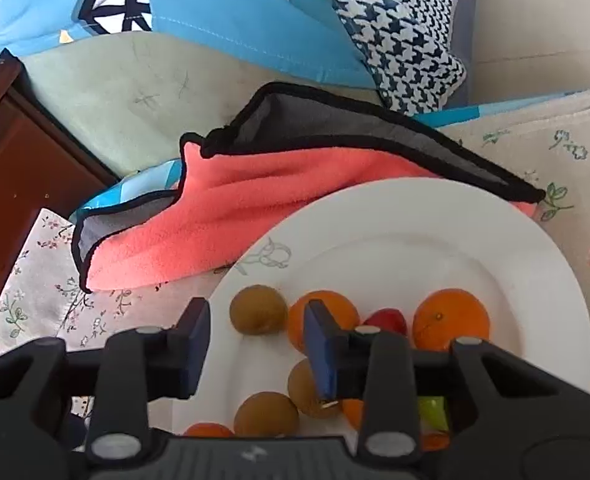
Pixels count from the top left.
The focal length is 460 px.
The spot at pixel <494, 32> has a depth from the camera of 751 mm.
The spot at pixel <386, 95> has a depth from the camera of 352 mm.
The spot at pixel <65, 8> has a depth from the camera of 285 mm.
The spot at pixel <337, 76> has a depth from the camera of 304 mm.
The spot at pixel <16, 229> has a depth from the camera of 394 mm.
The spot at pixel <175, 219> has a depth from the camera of 297 mm.
